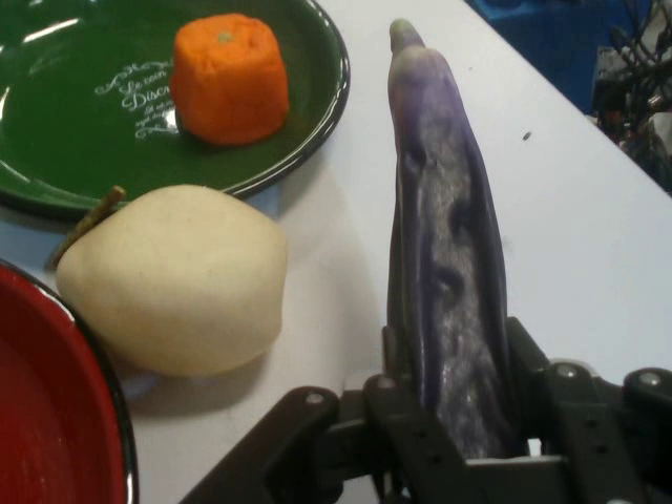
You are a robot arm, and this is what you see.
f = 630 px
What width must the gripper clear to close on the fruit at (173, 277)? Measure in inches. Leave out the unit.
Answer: 3.5
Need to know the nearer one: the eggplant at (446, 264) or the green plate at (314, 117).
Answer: eggplant
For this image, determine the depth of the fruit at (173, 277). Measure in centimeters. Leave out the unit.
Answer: 22.8
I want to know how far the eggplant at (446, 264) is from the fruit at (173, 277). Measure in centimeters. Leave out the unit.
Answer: 10.3
